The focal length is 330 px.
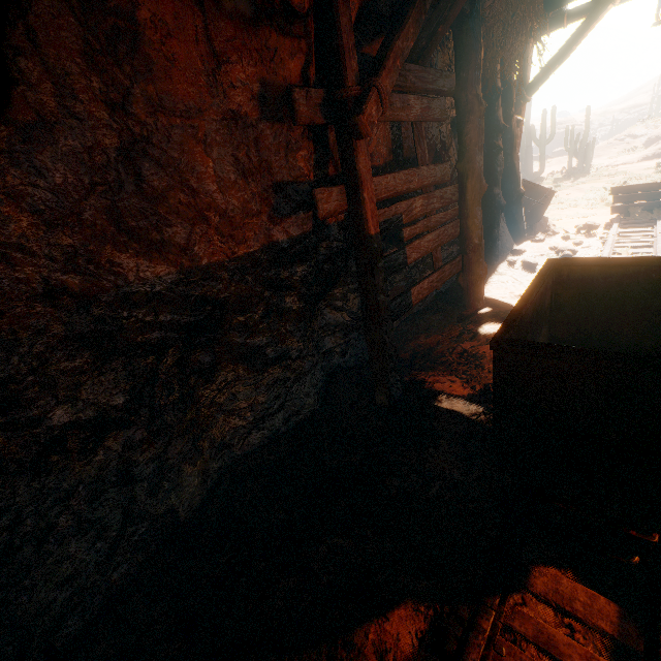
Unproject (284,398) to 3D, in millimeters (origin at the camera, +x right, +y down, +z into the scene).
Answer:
(-516, 759, 3709)

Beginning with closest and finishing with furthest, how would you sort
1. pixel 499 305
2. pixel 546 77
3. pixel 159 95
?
pixel 159 95 → pixel 499 305 → pixel 546 77

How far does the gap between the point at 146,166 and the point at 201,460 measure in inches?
95.8

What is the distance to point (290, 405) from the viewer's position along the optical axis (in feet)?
12.4

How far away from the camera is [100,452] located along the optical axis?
229 centimetres

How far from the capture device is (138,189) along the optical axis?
2.17m

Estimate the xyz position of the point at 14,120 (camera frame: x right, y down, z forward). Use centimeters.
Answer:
(-161, -107, 169)

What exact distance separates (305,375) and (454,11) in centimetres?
414

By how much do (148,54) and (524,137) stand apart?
1101 inches

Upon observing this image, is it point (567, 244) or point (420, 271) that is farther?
point (567, 244)

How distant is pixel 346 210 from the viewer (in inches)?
118

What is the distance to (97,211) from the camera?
6.75ft

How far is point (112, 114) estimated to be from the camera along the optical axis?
1.96 m

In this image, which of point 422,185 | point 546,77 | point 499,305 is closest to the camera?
point 422,185

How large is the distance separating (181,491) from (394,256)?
3.09 metres

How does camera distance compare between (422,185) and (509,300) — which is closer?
(422,185)

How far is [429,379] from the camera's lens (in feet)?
13.3

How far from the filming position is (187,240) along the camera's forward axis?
8.04 feet

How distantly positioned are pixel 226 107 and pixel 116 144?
2.60 ft

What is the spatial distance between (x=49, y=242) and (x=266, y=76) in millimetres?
1878

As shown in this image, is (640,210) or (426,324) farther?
(640,210)

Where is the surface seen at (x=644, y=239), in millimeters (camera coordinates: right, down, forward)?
(6282, -1826, 6602)

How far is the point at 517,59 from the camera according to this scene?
4086 millimetres
